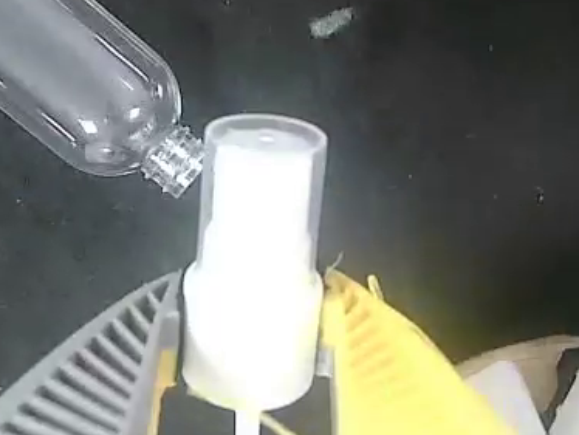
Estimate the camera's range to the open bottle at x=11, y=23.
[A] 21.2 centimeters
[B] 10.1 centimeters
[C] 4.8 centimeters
A
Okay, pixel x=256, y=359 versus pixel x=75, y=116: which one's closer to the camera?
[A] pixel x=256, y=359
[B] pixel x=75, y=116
A
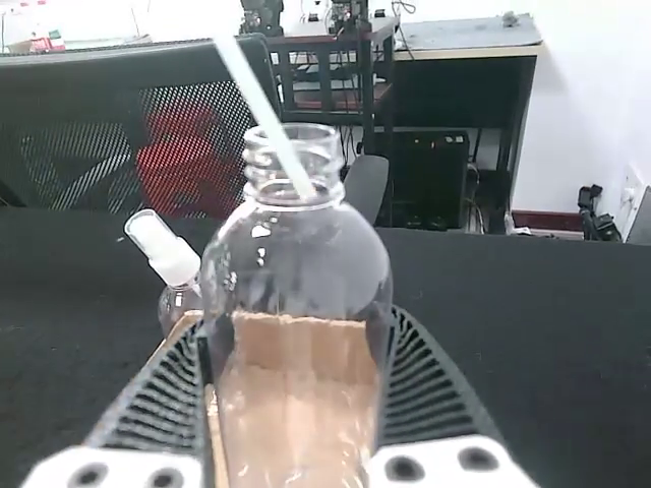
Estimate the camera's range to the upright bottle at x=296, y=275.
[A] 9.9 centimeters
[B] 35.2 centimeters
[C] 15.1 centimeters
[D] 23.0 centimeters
A
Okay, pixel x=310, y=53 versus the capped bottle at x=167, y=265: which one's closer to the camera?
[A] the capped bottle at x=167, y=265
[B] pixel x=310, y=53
A
